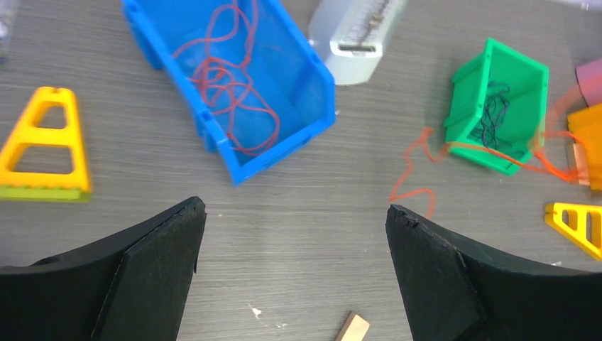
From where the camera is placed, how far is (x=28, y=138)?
0.341 metres

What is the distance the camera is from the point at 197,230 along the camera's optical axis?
13.8 cm

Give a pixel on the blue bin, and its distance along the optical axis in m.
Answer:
(305,67), 0.361 m

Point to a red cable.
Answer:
(228, 93)

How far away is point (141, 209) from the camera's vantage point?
369 millimetres

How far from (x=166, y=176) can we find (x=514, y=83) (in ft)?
1.914

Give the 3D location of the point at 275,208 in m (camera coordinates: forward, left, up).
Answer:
(0.410, 0.034, -0.050)

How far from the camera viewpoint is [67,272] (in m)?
0.061

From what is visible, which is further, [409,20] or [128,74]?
[409,20]

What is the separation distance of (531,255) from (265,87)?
0.505 m

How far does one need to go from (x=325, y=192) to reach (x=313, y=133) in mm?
92

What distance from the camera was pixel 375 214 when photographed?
44.4cm

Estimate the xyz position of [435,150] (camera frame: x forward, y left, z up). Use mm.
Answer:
(495, -218, 32)

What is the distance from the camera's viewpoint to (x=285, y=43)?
14.54 inches

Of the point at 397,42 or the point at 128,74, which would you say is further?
the point at 397,42

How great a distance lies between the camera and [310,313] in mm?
392

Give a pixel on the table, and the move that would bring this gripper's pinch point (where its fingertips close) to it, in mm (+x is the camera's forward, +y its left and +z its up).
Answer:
[419, 178], offset (327, -188, 6)

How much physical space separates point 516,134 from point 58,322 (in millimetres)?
598

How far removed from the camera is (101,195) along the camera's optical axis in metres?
0.361

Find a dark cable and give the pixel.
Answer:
(493, 114)

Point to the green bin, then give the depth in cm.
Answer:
(522, 64), 49.7 cm

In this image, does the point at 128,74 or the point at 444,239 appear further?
the point at 128,74
